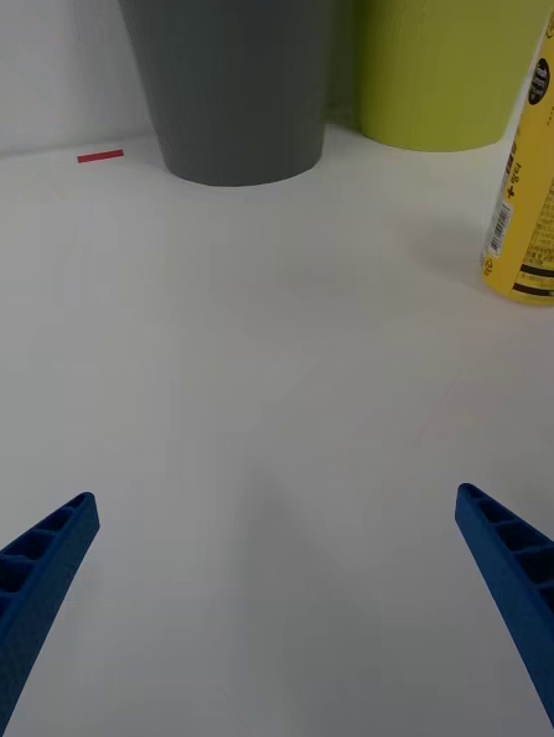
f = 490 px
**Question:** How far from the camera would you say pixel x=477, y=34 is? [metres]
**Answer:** Approx. 0.390 m.

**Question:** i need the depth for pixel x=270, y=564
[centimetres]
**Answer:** Approx. 18.3 cm.

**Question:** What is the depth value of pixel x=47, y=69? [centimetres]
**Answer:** Approx. 47.0 cm.

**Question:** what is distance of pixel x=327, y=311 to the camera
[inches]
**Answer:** Approx. 11.5 in.

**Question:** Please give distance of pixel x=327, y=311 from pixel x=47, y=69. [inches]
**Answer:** Approx. 15.9 in.

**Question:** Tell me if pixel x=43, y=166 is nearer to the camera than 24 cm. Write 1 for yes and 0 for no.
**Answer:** 0

